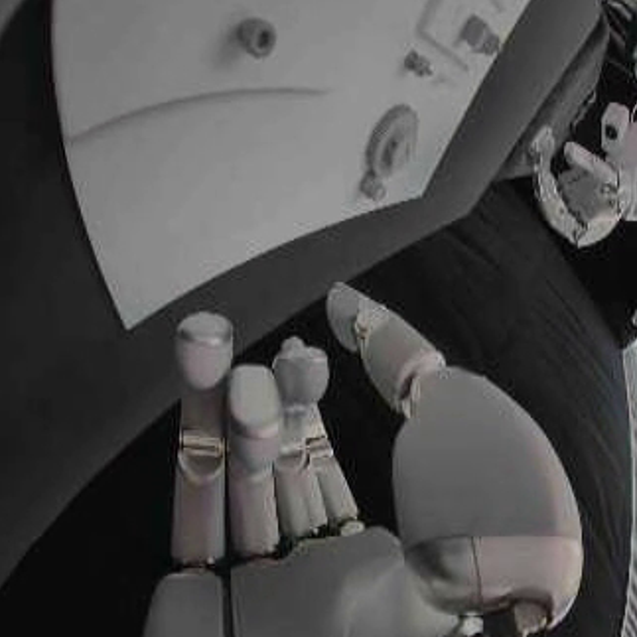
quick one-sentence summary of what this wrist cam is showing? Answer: A grey multi-fingered robot hand is near a pale board with a few small round and blocky parts on it, with part of another robot hand at the right edge.
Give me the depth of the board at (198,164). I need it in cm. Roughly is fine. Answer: 13 centimeters
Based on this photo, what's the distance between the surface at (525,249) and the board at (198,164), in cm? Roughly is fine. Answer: 196 centimeters
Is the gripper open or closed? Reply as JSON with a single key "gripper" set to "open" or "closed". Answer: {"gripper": "open"}
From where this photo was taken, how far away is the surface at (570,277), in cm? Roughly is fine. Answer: 132 centimeters
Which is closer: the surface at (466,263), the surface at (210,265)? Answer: the surface at (210,265)
